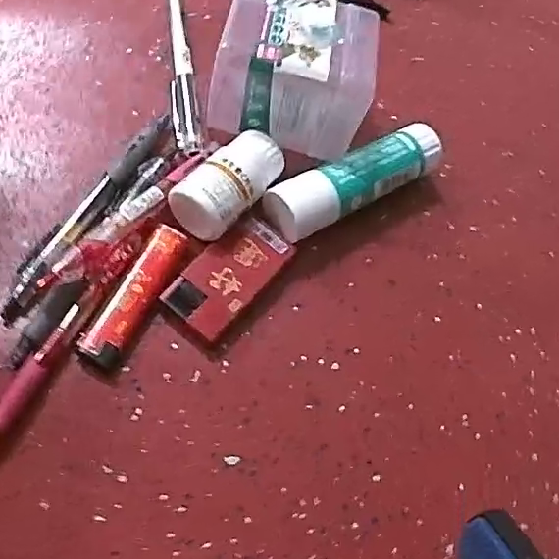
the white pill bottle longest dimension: 63 millimetres.
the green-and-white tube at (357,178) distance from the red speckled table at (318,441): 134 millimetres.
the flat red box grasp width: 34 millimetres.
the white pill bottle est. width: 32 millimetres.
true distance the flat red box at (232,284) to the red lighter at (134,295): 47 millimetres.
